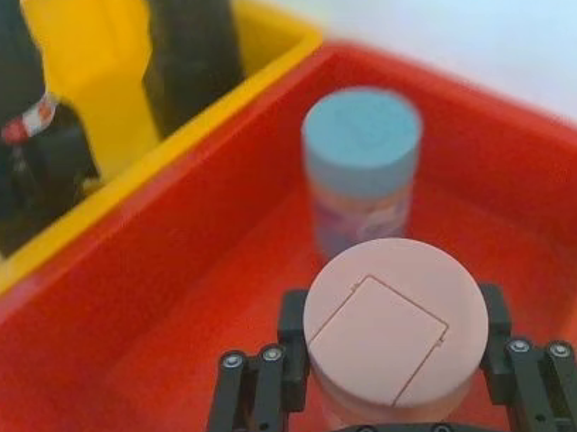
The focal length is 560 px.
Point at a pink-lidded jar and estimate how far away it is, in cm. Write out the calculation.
Pixel: (396, 339)
Edges: (307, 298), (483, 353)
Size in the image = √((483 - 307)² + (353 - 298)²) = 184 px
Physical size ≈ 5.1 cm
Distance from the camera = focal length × physical size / size in the image = 560 × 5.1 / 184 = 15.5 cm
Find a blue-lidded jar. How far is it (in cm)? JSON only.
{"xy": [361, 168], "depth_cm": 21.9}
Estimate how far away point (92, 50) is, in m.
0.37
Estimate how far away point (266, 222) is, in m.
0.30
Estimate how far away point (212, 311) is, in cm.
26.4
